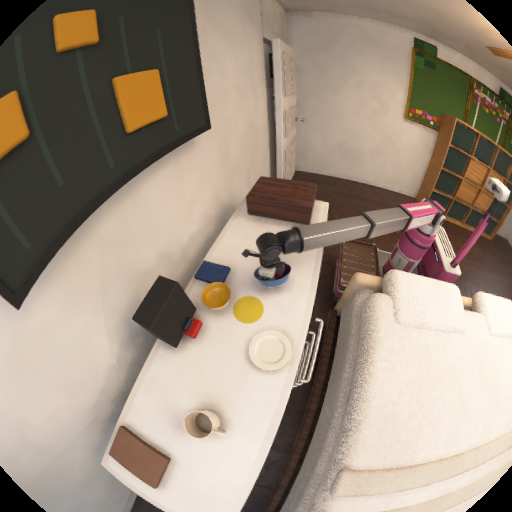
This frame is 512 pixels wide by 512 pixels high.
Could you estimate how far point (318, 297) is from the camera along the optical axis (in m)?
1.608

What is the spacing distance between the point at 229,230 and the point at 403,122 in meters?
2.974

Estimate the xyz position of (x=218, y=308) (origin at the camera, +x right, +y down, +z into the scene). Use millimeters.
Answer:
(-140, 195, 716)

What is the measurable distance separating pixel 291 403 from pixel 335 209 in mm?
2204

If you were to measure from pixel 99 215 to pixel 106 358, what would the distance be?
1.772 feet

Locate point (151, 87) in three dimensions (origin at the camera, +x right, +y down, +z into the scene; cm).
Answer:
(-31.2, -50.3, 38.4)

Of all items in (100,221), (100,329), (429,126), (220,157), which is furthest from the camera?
(429,126)

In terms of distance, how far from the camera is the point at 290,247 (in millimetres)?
622

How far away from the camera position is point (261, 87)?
1324mm

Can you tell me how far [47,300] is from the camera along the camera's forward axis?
32.8 centimetres

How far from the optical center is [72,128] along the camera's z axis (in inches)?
9.61

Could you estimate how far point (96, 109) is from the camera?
279 millimetres

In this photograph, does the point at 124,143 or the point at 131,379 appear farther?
the point at 131,379

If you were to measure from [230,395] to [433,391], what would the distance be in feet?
2.823

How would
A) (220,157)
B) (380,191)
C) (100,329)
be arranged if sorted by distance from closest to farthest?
(100,329), (220,157), (380,191)

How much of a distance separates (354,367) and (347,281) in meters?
0.755

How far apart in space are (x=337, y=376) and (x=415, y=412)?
0.464m

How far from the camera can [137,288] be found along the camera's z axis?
706mm

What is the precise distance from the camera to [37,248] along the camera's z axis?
0.244 m

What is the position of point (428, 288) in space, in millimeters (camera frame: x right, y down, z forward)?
(924, 174, 776)

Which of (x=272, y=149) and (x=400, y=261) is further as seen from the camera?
(x=272, y=149)

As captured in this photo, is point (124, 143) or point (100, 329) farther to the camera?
point (100, 329)

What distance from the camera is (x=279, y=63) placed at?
1.225 m
